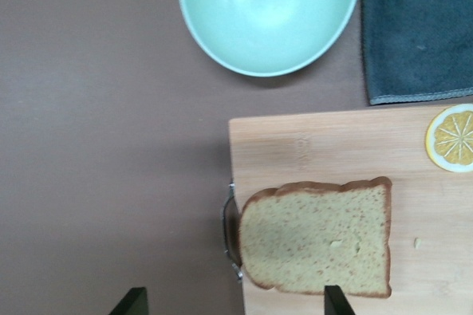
(1) Is the slice located at (311, 235) right of the gripper or left of it?
Solution: right
(2) what sideways move puts the gripper in line with the cutting board located at (443, 209) in metres? Round it.
Solution: 0.18 to the right
(3) Check the wrist cam and decide if the hand goes up or down to aim at the mint green bowl located at (259, 30).
Solution: up
(4) Tell me the sideways distance I'd have to cover to line up with the round lemon-slice disc located at (463, 137). Answer in metres. Round it.
Solution: 0.19 to the right
(5) how far till the fingertips are even with the mint green bowl located at (259, 30)
Answer in metres. Round it.
Solution: 0.13
